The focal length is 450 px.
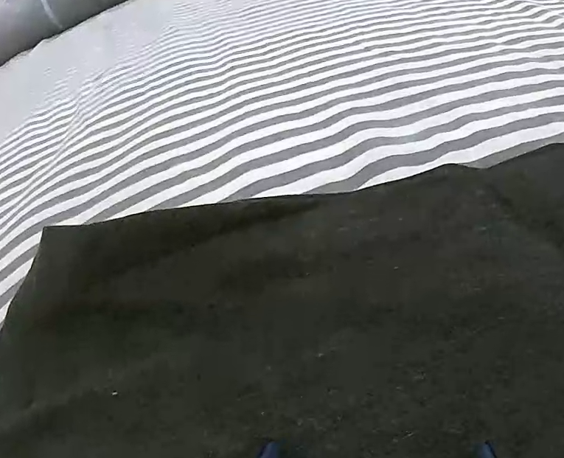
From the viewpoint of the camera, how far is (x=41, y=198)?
0.255 metres

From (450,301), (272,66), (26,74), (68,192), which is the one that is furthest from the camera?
(26,74)

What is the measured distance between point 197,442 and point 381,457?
0.175 ft

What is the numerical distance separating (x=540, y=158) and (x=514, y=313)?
0.304 feet

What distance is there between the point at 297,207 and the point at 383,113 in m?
0.091

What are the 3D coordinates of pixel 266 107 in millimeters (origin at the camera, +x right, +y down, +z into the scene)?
(-11, -72, 263)

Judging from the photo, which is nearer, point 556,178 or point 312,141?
point 556,178

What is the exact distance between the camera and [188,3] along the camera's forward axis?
0.581 metres

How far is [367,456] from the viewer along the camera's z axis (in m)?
0.107

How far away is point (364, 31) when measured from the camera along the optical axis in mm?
345

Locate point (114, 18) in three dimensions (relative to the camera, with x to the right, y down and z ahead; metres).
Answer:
(-0.287, -0.357, 0.661)

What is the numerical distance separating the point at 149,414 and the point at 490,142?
187 mm

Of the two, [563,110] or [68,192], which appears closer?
[563,110]

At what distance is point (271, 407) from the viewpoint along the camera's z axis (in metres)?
0.123

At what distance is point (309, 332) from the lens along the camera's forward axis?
0.456 feet

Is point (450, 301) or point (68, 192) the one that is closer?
point (450, 301)

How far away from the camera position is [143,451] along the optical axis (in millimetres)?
121

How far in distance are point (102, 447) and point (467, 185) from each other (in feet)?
0.544

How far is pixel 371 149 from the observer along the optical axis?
209 mm

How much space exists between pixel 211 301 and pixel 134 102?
0.227 m

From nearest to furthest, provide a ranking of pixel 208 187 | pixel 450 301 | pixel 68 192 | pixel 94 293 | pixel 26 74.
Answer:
1. pixel 450 301
2. pixel 94 293
3. pixel 208 187
4. pixel 68 192
5. pixel 26 74

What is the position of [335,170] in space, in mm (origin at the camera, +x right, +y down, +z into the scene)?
(23, -26, 202)

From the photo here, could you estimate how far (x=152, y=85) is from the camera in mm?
342
